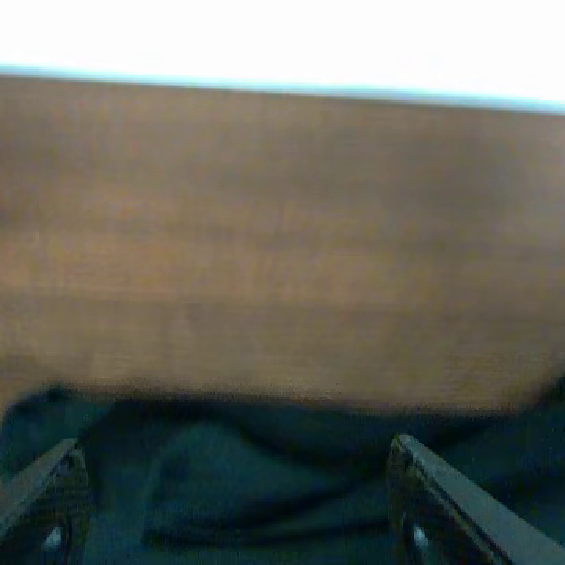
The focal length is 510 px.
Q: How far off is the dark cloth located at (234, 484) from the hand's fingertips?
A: Estimated at 16.4 centimetres.
